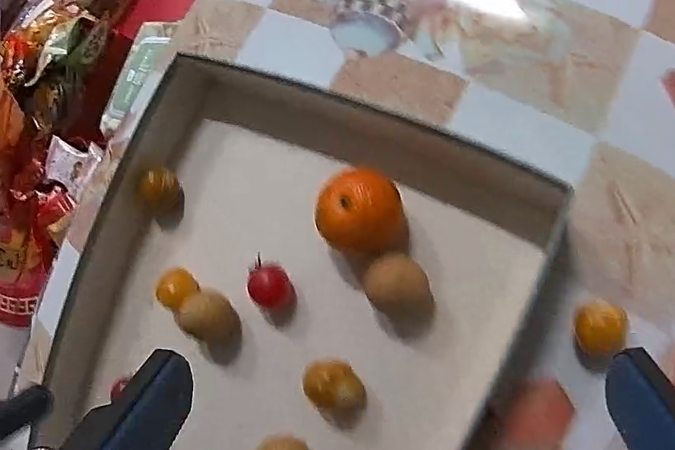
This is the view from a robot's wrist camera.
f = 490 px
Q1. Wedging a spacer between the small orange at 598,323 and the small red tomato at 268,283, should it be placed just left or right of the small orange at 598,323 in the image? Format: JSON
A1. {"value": "left"}

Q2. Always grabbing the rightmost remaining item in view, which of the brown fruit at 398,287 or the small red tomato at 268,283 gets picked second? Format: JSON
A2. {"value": "the small red tomato"}

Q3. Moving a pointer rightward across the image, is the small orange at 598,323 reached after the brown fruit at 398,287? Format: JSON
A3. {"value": "yes"}

